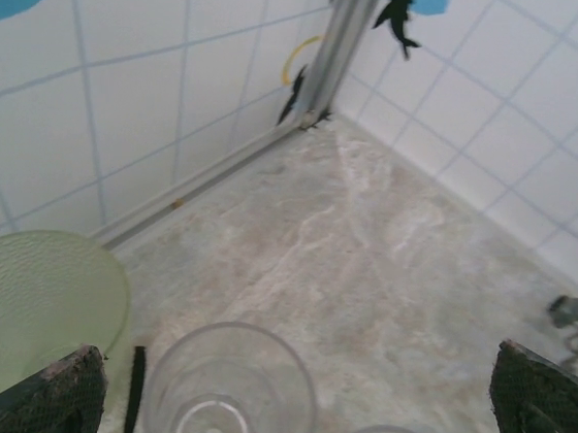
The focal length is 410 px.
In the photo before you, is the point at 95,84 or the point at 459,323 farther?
the point at 459,323

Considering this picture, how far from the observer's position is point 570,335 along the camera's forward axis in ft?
1.303

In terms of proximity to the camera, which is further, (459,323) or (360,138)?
(360,138)

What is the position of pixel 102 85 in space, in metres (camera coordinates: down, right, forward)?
(-0.088, -0.125, 0.273)

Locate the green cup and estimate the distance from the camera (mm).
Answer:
[38,318], 212 mm

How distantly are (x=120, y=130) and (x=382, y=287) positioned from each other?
0.262 m

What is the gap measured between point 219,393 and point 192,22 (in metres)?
0.267

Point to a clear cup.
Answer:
(228, 401)

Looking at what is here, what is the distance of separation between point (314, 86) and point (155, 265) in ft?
1.058

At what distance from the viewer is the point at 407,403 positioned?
31.0 centimetres

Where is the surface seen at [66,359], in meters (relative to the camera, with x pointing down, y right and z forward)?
(0.030, -0.046, 0.083)

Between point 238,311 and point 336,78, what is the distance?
0.340 metres

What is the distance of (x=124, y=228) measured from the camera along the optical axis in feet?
1.251

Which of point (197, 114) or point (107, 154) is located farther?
point (197, 114)

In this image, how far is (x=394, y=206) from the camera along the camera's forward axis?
0.451m

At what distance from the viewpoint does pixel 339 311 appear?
34.5cm

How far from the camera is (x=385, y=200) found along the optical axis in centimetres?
45.2

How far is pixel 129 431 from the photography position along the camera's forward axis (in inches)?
9.70

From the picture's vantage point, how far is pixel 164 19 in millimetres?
279
